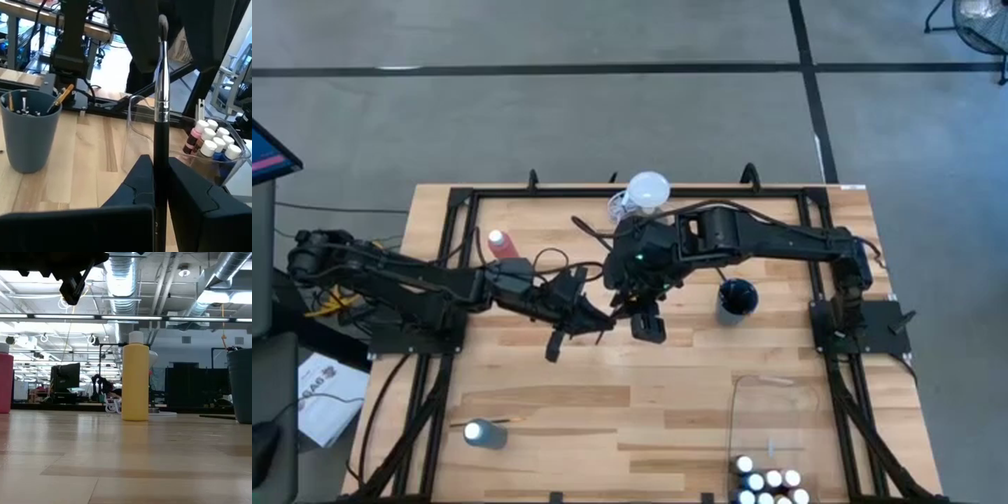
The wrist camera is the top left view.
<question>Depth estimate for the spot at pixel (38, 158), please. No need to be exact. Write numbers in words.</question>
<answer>thirty-eight centimetres</answer>
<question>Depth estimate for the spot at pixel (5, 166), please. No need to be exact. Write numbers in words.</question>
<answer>forty centimetres</answer>
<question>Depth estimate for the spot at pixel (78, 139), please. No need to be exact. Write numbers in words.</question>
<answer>fifty-one centimetres</answer>
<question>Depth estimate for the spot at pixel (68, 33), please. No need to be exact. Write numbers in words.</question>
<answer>forty-eight centimetres</answer>
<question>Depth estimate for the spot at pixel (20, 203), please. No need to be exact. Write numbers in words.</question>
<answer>thirty-five centimetres</answer>
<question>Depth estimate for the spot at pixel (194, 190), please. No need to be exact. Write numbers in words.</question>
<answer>seven centimetres</answer>
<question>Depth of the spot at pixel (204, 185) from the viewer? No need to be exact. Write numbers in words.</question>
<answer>seven centimetres</answer>
